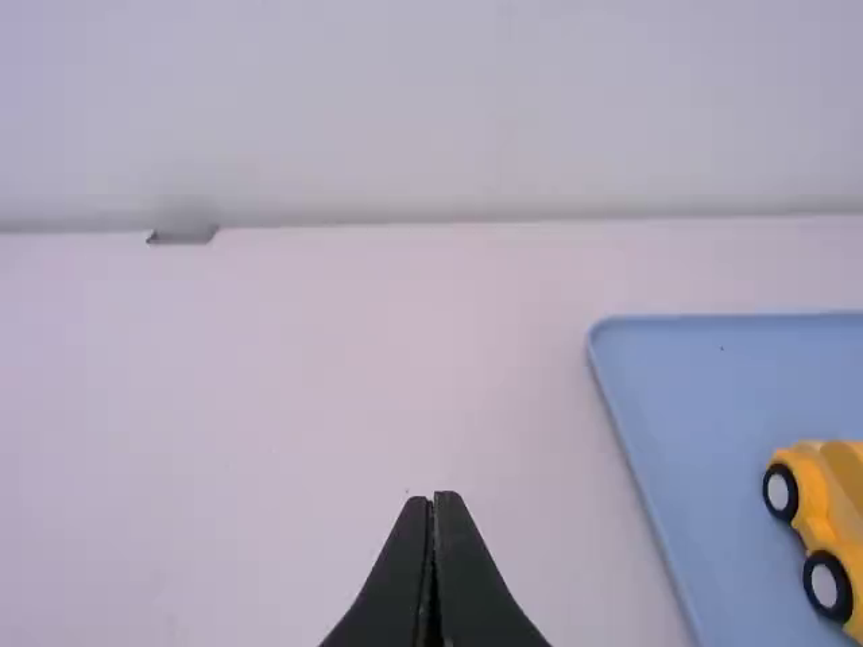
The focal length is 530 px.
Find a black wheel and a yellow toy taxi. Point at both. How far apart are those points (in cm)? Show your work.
Black wheel: at (780, 492), depth ≈ 27.1 cm
Yellow toy taxi: at (813, 479), depth ≈ 25.3 cm
Offset across the image ≈ 1.3 cm
Depth offset = 27.1 - 25.3 = 1.8 cm
Total distance = √(offset across the image² + depth offset²) = √(1.3² + 1.8²) = 2.2 cm
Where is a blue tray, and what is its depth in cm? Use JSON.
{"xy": [705, 394], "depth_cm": 34.8}
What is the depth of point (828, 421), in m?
0.33
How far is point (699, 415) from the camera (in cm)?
33.2
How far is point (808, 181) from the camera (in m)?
0.57
